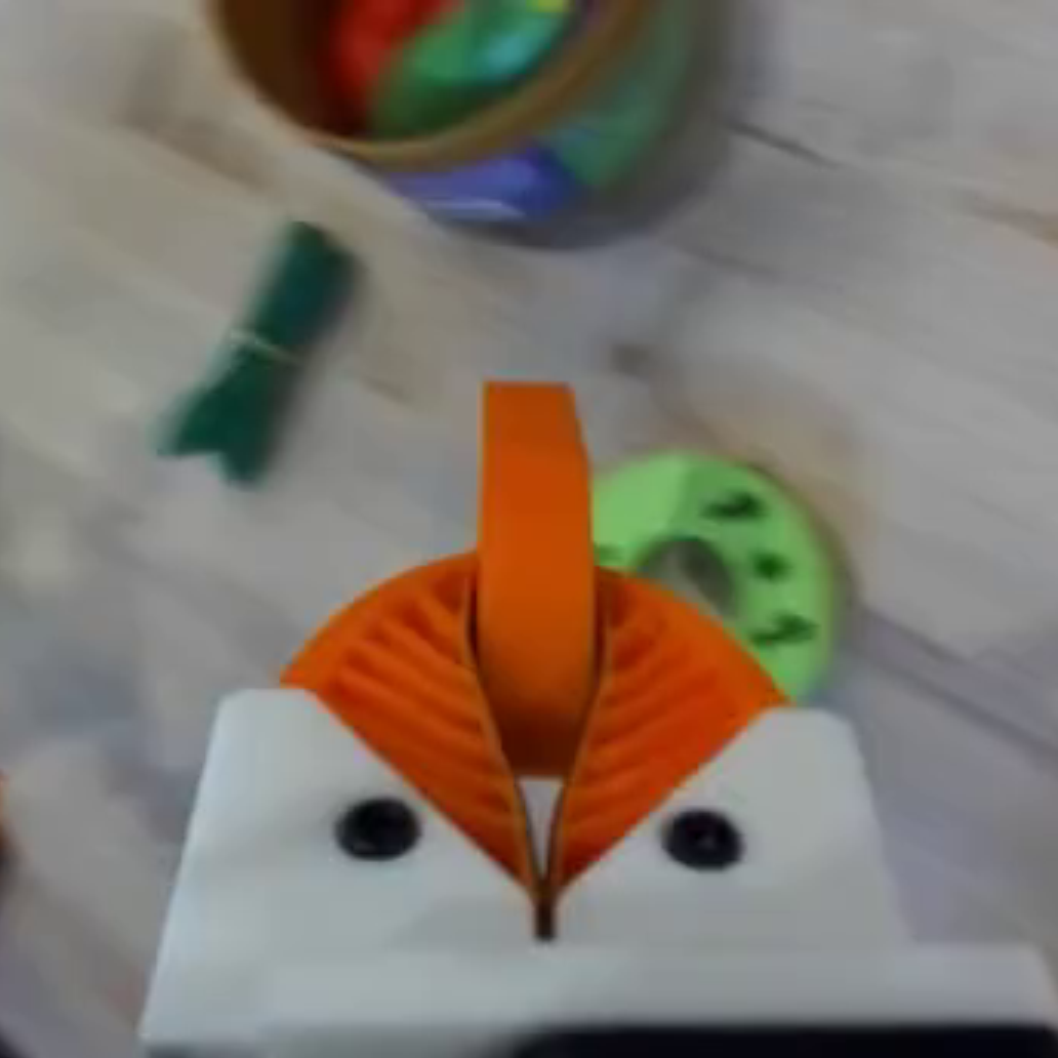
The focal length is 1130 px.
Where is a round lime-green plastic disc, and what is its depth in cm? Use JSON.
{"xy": [690, 505], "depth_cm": 34.7}
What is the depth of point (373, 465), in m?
0.412
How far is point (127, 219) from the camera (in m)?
0.460
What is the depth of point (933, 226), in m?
0.346
